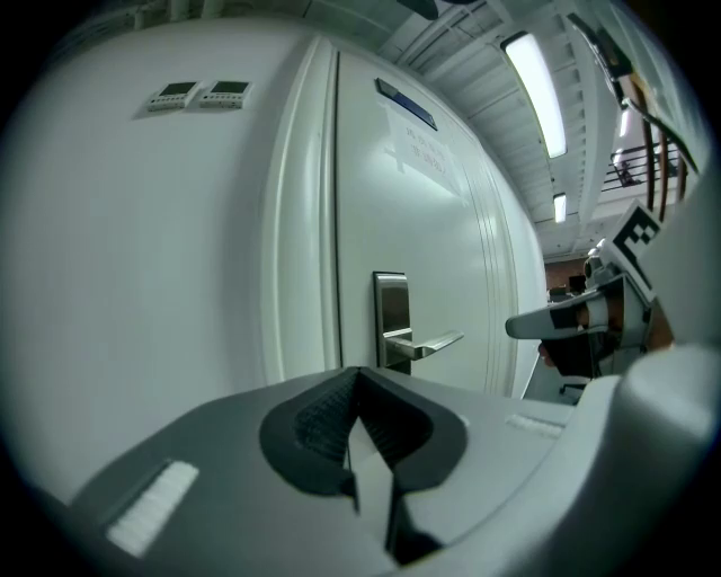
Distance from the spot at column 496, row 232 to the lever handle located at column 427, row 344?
roughly 0.718 metres

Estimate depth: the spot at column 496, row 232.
I'd estimate 0.618 metres.

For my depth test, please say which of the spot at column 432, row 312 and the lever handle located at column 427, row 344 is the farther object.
The spot at column 432, row 312 sits farther back.

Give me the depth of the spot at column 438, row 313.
It's about 0.344 metres away.

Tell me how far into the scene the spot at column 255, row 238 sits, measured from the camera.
That's 0.182 metres.

